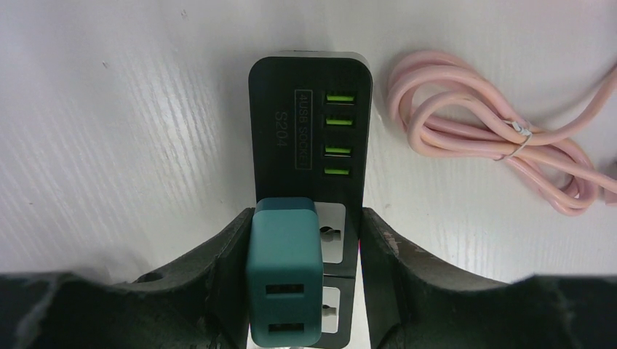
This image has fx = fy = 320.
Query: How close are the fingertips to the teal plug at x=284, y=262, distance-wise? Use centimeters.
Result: 5.0 centimeters from the fingertips.
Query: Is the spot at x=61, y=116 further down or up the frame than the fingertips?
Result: The spot at x=61, y=116 is further up in the frame.
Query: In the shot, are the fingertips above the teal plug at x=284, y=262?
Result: Yes.
